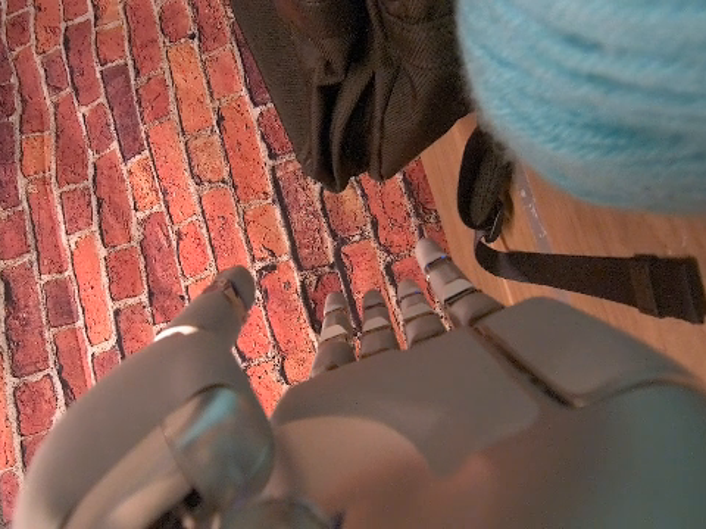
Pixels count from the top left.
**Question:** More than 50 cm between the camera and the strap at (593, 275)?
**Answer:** Nope.

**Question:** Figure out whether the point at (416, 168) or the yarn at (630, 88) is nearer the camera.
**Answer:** yarn at (630, 88)

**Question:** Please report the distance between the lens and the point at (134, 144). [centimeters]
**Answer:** 59.1

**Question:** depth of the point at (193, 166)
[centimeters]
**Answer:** 56.7

